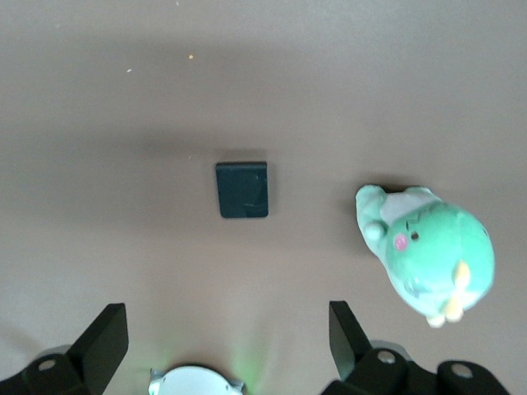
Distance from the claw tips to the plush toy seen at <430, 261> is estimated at 249 millimetres.
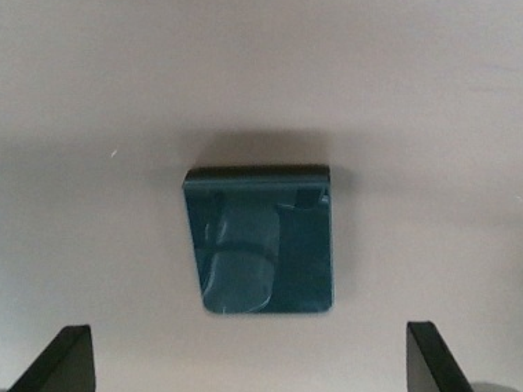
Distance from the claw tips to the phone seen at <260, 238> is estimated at 98 millimetres.
